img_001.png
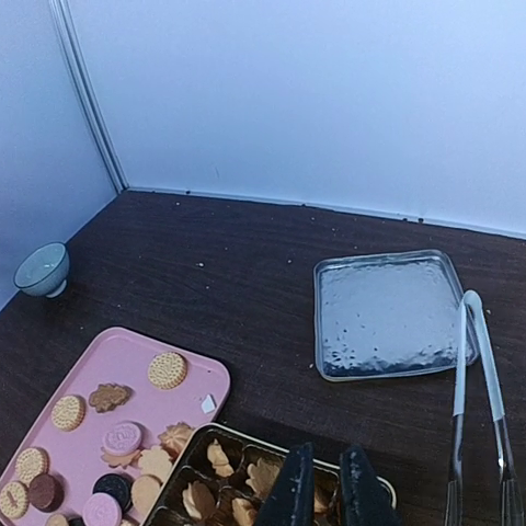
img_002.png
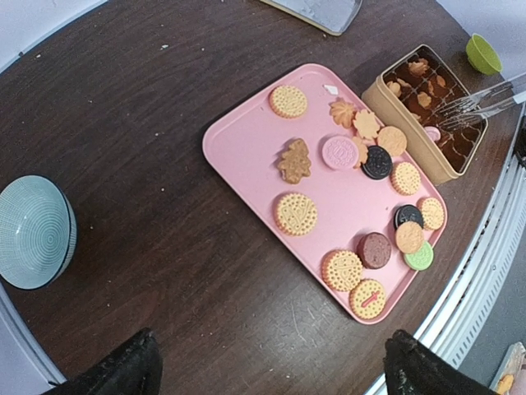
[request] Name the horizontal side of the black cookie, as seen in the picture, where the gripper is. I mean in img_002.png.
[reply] Left
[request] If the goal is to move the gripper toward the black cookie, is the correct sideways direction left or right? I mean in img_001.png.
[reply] Left
